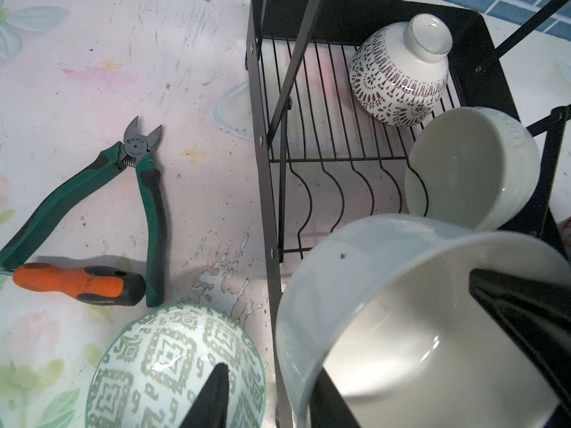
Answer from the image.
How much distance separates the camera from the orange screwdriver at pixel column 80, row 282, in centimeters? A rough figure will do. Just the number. 18
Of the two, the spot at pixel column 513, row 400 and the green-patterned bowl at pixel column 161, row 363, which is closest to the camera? spot at pixel column 513, row 400
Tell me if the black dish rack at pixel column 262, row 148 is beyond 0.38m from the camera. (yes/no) No
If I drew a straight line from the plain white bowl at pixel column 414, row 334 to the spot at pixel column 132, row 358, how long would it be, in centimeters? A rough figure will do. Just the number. 20
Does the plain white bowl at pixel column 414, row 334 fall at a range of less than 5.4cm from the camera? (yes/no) No
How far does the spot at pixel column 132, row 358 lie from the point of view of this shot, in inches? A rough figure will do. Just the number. 7
